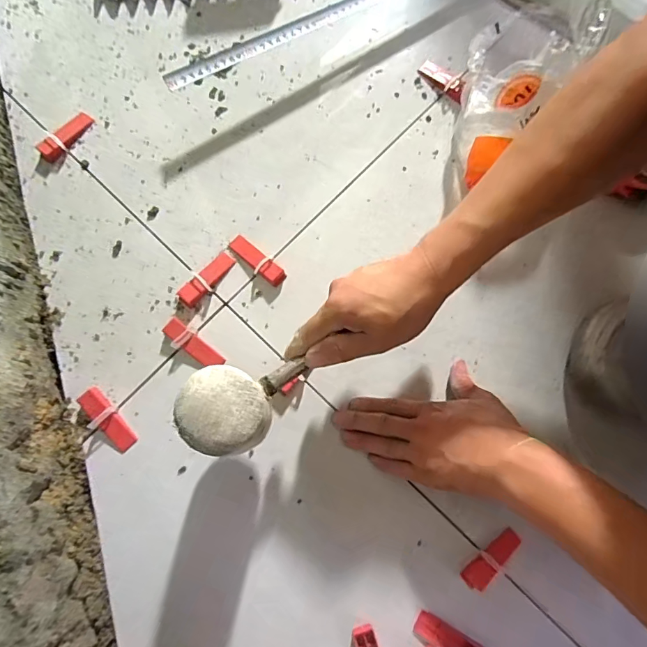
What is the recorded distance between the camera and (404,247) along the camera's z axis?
485mm

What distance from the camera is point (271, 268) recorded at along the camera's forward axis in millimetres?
472

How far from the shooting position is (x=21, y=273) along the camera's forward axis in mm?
446

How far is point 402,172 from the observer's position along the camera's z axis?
50.8 centimetres

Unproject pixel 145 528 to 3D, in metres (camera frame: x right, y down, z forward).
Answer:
(-0.181, 0.209, 0.430)

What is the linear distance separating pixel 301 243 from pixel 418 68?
10.85 inches

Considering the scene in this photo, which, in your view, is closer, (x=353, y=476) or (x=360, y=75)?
(x=353, y=476)

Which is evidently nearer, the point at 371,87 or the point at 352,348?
the point at 352,348

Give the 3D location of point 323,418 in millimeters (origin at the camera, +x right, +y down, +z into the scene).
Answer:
(0, 102, 453)

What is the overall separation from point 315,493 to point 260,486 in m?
0.057

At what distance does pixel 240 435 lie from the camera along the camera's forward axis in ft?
1.009

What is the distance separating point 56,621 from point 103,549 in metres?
0.066

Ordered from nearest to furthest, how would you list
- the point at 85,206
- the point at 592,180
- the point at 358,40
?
the point at 592,180 < the point at 85,206 < the point at 358,40

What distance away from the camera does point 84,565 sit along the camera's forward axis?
413 mm

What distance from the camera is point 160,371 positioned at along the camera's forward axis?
1.498 feet

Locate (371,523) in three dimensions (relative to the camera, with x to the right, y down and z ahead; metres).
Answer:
(0.049, 0.205, 0.433)

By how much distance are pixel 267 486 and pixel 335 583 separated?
117mm

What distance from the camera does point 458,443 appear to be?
370 millimetres

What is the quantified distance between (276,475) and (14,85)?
56.6 centimetres

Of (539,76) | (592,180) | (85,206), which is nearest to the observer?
(592,180)

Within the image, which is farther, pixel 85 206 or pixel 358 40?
pixel 358 40

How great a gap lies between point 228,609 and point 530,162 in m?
0.482

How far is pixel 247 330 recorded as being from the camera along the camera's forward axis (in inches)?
18.49
